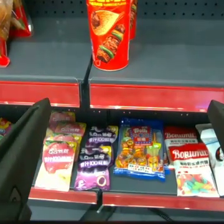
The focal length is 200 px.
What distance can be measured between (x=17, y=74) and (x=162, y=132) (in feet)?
1.775

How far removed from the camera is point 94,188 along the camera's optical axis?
0.614 m

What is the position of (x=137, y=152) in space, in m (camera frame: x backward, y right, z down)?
(-0.674, 0.085, 0.136)

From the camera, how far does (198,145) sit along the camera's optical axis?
0.679 metres

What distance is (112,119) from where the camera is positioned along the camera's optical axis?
787 millimetres

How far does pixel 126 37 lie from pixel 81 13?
28.7 cm

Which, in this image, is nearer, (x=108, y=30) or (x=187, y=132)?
(x=108, y=30)

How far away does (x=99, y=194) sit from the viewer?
0.615 m

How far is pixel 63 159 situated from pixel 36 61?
380mm

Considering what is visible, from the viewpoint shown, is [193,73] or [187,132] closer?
[193,73]

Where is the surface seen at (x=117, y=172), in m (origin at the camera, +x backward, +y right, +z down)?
(-0.638, 0.018, 0.189)

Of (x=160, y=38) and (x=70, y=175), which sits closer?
(x=160, y=38)

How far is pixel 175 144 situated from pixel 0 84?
1.852ft

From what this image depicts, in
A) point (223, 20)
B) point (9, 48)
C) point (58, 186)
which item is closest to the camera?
point (9, 48)

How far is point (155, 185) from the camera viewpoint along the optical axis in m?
0.625

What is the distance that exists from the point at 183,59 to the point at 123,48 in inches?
4.93

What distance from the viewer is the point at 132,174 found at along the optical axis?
2.076 feet

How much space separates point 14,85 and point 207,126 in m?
0.662

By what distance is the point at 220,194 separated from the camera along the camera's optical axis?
23.91 inches

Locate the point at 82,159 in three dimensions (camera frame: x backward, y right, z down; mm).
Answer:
(-685, -98, 160)

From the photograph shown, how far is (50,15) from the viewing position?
564mm

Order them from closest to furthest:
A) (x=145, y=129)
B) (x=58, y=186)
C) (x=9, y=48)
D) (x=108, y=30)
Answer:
(x=108, y=30) → (x=9, y=48) → (x=58, y=186) → (x=145, y=129)

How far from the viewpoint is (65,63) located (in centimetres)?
37.8
